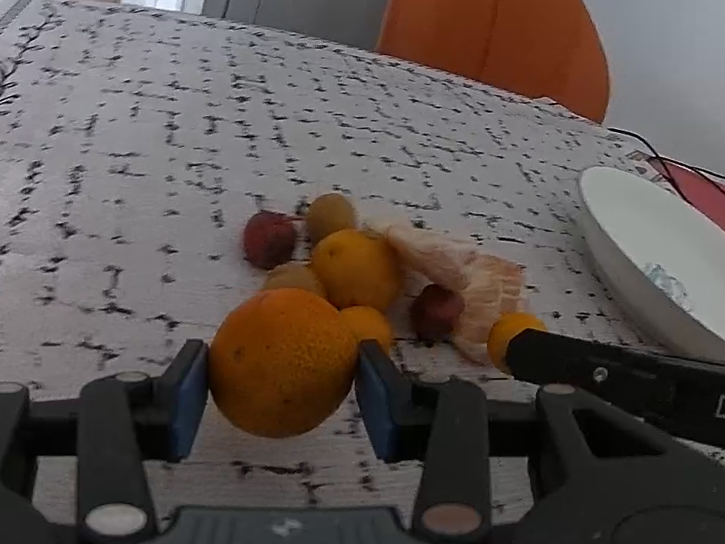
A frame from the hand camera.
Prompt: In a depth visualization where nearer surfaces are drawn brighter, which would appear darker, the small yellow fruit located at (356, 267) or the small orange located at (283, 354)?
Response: the small yellow fruit

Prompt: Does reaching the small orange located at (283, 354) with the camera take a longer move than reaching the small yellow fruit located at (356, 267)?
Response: no

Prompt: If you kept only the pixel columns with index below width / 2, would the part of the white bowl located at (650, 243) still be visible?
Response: no

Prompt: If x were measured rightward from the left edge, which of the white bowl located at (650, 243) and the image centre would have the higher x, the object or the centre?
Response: the object

